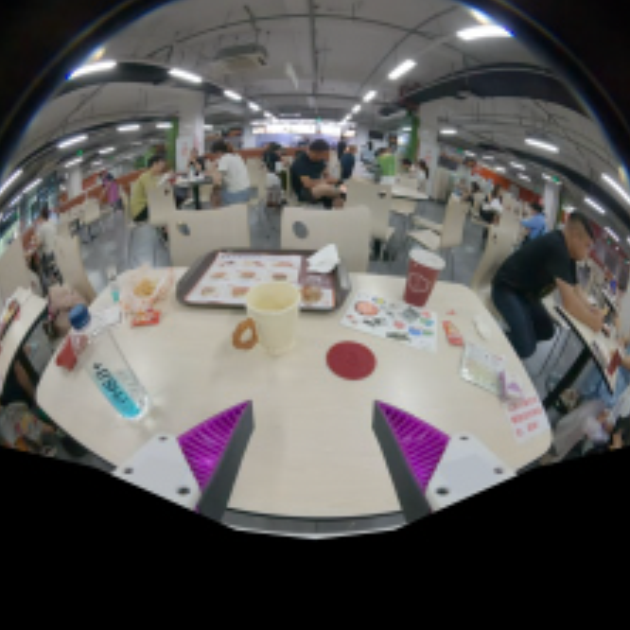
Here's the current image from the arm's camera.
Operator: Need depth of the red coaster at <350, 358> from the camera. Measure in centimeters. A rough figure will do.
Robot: around 44cm
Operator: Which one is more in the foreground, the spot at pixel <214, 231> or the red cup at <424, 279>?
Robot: the red cup at <424, 279>
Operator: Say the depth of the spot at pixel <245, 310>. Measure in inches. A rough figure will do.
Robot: around 21in
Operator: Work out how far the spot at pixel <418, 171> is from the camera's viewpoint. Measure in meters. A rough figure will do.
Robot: around 3.70m
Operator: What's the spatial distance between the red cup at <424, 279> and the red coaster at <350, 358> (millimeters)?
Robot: around 259mm
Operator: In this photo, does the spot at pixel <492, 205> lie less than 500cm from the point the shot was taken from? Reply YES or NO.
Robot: YES
